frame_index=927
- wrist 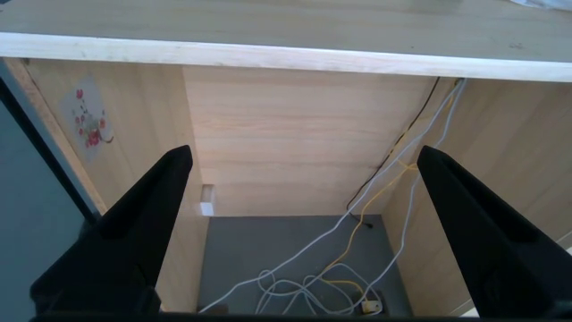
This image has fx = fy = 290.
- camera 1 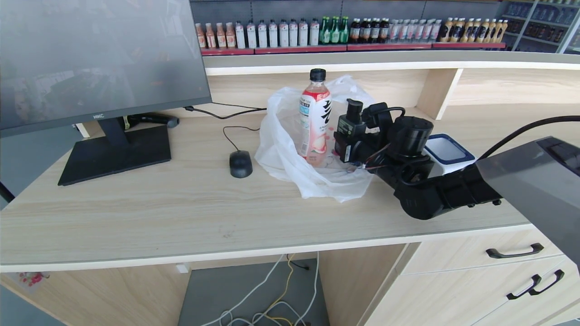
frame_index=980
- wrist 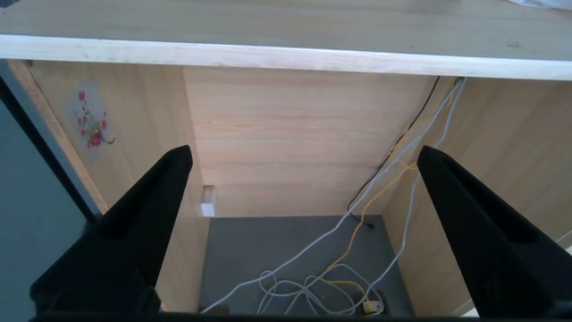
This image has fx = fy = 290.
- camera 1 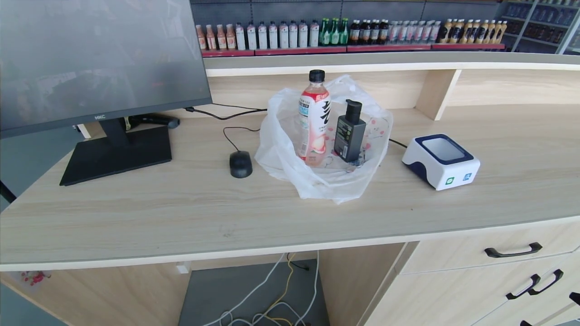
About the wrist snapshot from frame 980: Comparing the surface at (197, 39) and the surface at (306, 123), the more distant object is the surface at (306, 123).
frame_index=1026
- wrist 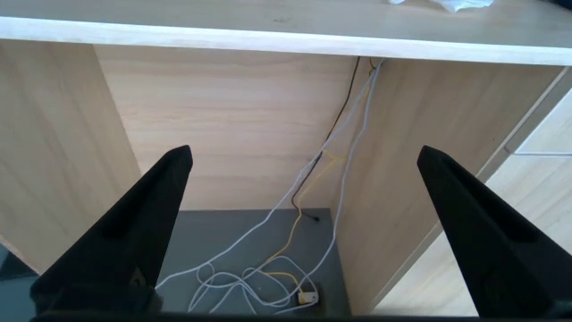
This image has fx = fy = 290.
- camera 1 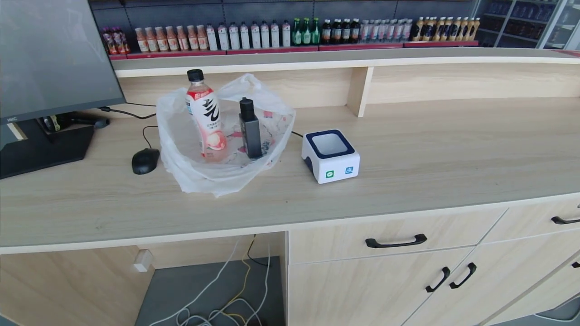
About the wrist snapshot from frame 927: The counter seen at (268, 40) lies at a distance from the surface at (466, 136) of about 77.2 centimetres.
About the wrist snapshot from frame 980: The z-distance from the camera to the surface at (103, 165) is 41.2 centimetres.
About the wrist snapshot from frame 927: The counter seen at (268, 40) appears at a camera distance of 23.4 centimetres.
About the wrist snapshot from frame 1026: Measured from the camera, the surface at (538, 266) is 7.4 centimetres away.
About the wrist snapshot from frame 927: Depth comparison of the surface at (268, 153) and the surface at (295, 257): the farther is the surface at (295, 257).
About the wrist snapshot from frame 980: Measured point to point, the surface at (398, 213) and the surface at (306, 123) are 55.7 centimetres apart.
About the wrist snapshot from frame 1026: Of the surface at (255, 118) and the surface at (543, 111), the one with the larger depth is the surface at (255, 118).
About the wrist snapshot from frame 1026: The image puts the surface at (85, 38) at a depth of 25.9 centimetres.
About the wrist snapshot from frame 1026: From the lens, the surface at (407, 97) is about 69.4 centimetres away.
